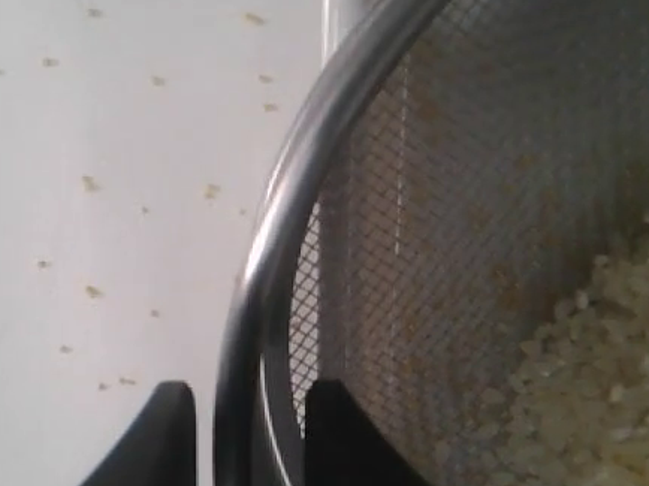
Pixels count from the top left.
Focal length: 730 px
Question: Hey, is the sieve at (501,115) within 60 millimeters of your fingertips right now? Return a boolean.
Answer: False

